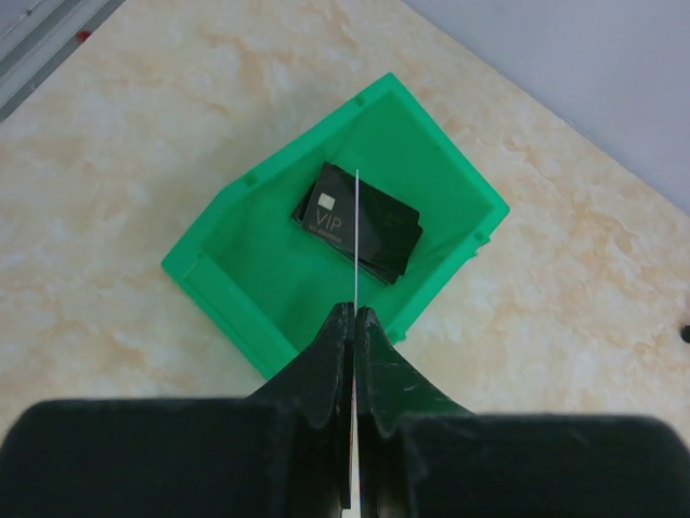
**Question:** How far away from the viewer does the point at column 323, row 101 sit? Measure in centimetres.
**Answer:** I'd estimate 37.0 centimetres.

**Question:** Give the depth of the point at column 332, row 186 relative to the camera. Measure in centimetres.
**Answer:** I'd say 34.0 centimetres.

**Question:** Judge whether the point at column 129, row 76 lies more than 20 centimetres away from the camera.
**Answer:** Yes

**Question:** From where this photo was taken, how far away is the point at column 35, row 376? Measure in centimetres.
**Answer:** I'd say 25.9 centimetres.

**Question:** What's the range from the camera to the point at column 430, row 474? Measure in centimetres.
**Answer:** Looks like 3.0 centimetres.

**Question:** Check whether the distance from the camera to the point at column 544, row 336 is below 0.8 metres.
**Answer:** Yes

